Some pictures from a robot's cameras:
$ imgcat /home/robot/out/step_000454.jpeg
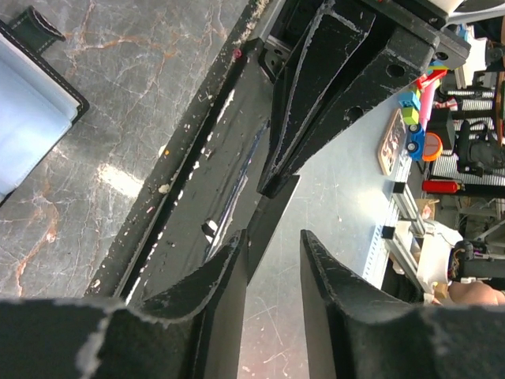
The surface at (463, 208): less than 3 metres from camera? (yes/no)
no
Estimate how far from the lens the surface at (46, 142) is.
0.229 metres
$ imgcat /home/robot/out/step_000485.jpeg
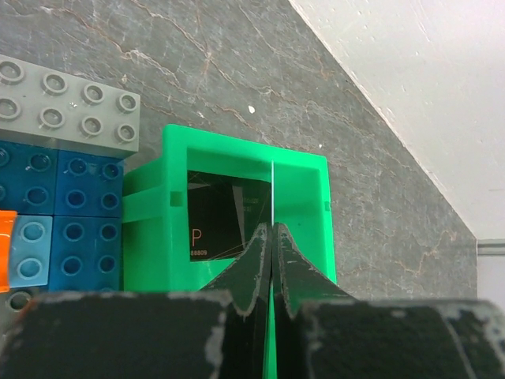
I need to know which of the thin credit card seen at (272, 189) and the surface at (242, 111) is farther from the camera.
the surface at (242, 111)
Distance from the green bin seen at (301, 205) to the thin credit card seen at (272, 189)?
0.027 metres
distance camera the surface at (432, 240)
0.534 metres
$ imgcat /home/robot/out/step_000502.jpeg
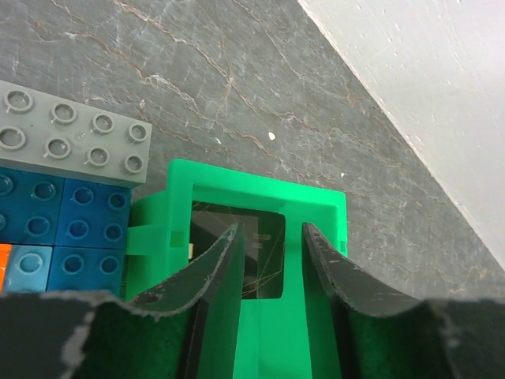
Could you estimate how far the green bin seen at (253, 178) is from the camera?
0.176 metres
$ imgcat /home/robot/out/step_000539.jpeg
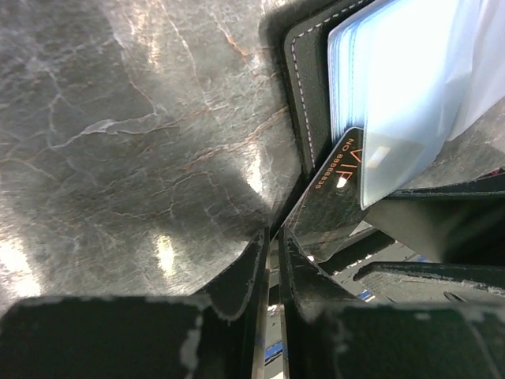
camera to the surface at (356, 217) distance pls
0.170 metres
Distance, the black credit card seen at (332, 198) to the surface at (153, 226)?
0.075 metres
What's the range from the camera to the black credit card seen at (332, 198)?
0.146 metres
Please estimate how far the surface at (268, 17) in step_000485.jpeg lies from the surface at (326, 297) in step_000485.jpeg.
0.328 metres
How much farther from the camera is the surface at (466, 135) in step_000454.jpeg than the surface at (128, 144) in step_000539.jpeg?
3.200 metres
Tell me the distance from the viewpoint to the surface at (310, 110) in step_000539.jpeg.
0.110 metres
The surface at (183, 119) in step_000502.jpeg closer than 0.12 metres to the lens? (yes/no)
no
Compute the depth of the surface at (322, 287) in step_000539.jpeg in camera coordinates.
0.081 metres
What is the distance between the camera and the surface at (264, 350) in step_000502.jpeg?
0.247 metres
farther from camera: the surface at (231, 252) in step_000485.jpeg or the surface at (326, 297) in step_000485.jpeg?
the surface at (231, 252) in step_000485.jpeg
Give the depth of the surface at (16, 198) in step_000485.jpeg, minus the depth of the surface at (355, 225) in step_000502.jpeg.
-0.194 metres
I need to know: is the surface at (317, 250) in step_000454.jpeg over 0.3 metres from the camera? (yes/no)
no
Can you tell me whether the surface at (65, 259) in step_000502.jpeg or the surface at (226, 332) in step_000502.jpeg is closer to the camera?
the surface at (226, 332) in step_000502.jpeg
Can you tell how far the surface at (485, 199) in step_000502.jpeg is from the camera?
0.493 metres
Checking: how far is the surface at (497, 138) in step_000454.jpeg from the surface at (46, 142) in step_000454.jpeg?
3.793 metres
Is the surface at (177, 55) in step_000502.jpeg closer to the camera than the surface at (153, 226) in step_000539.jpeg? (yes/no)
no
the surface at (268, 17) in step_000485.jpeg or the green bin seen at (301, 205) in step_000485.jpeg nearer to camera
the green bin seen at (301, 205) in step_000485.jpeg
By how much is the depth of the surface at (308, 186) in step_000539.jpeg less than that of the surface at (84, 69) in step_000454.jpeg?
0.118 metres
